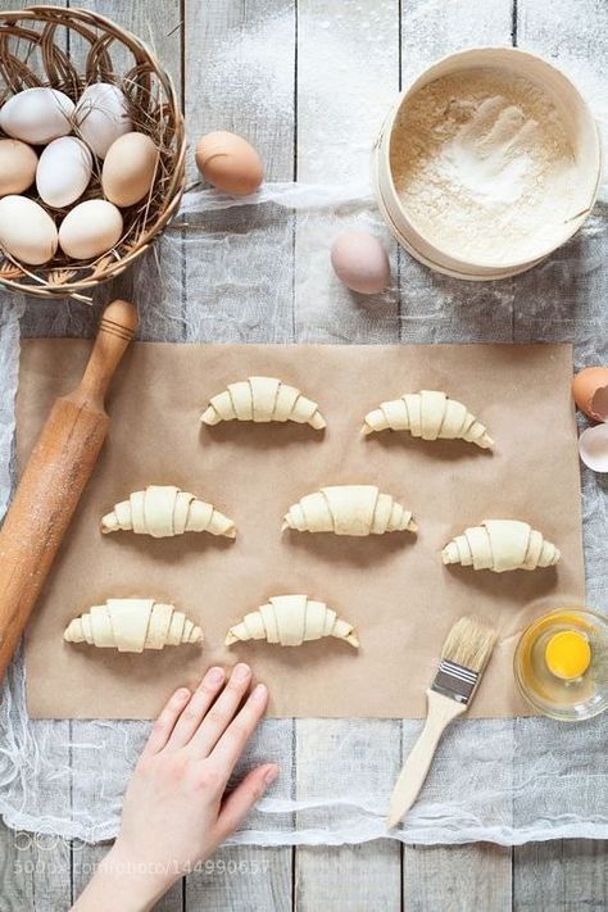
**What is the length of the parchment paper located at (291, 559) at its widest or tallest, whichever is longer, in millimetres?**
424 millimetres.

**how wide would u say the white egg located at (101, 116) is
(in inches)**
It's about 1.6 inches across.

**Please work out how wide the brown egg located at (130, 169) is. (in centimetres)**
I'd say 3.8 centimetres.

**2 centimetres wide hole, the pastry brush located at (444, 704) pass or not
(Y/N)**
N.

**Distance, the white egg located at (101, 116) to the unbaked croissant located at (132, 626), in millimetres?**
Around 395 millimetres.

